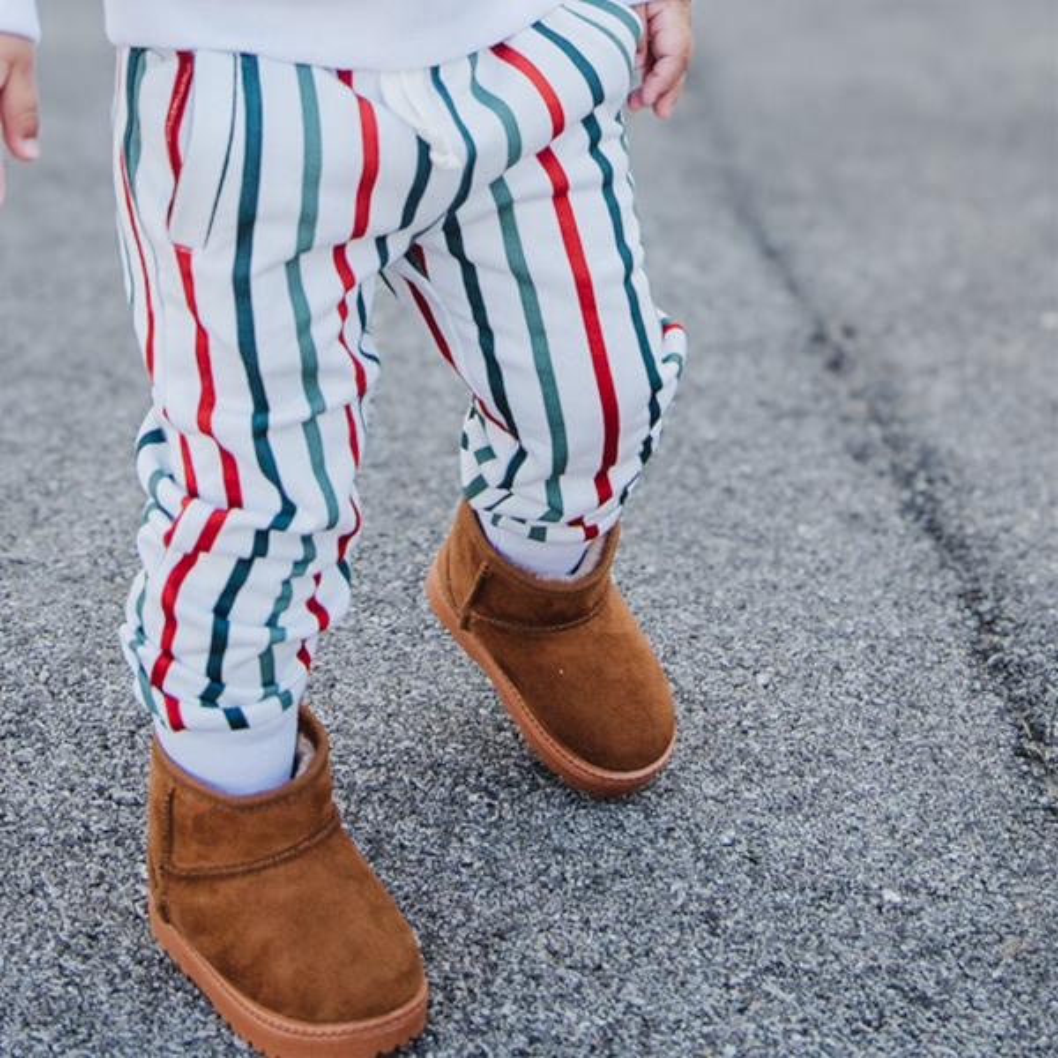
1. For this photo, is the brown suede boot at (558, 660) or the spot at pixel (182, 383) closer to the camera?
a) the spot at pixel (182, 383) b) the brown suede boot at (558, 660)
a
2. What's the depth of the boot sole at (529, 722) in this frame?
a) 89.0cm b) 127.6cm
a
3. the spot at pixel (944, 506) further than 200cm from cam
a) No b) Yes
a
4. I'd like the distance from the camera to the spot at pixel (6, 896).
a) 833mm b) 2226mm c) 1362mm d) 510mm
a
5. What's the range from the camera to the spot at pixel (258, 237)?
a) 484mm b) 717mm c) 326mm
b
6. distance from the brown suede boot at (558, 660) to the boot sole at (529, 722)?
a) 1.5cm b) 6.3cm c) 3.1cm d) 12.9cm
c
